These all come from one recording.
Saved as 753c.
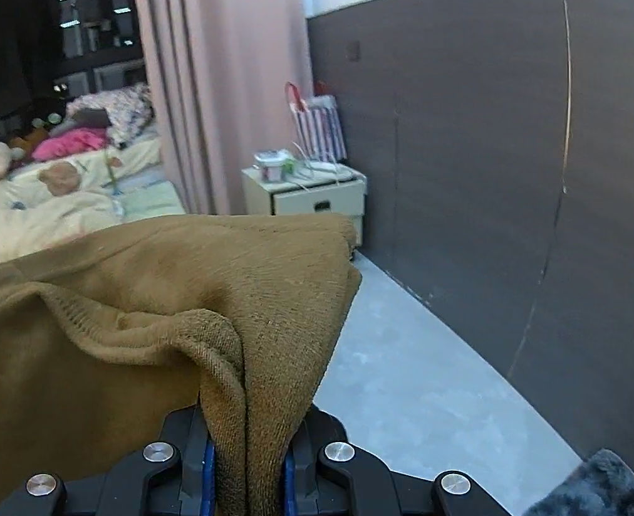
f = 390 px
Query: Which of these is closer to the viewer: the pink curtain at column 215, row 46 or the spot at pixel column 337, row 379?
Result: spot at pixel column 337, row 379
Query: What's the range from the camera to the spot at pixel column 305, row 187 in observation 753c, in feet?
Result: 5.6
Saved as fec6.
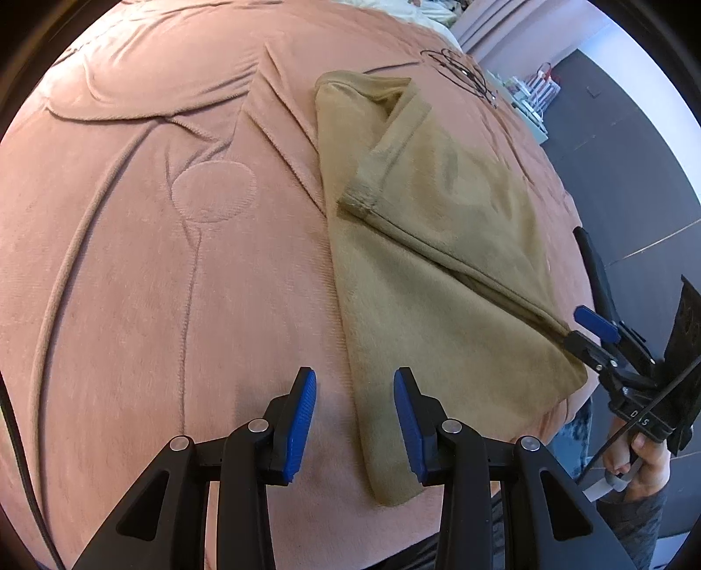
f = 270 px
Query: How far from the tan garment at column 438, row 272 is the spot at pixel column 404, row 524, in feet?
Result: 0.6
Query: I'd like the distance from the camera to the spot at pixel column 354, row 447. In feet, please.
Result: 0.4
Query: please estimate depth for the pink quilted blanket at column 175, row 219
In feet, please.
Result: 0.4
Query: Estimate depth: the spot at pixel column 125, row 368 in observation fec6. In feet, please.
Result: 0.3
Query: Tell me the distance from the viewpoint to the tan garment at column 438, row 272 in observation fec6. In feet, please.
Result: 0.5
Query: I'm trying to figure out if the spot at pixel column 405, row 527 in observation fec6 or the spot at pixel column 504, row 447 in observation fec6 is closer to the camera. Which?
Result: spot at pixel column 504, row 447 in observation fec6
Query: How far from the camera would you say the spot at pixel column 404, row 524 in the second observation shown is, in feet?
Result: 0.4
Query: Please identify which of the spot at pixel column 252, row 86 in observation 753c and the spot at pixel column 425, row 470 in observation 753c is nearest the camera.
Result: spot at pixel column 425, row 470 in observation 753c
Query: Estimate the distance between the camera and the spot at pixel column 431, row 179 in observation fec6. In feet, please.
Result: 0.5
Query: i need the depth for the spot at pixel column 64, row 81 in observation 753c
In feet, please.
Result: 6.1
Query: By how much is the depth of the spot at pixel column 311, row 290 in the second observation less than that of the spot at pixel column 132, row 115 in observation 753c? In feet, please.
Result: 5.4
